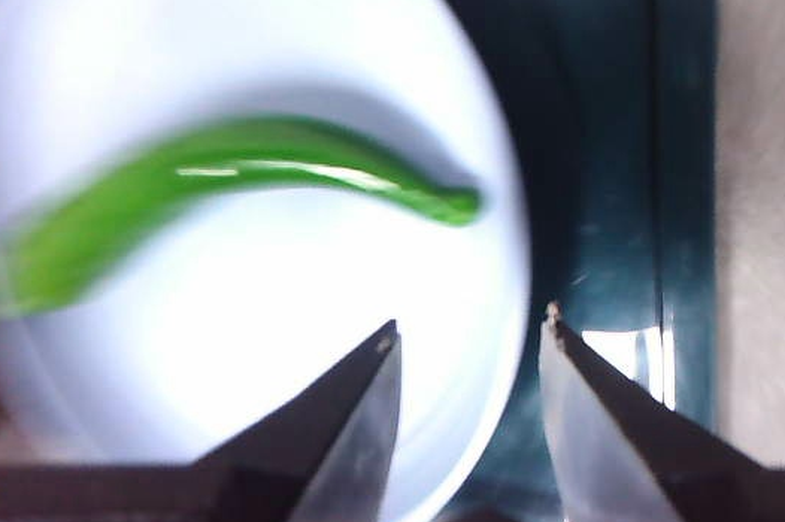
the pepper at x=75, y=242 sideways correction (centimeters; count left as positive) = 11.9
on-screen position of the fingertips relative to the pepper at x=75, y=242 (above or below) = below
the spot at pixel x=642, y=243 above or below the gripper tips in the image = above
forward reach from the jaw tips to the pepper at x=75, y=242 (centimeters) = 8.0
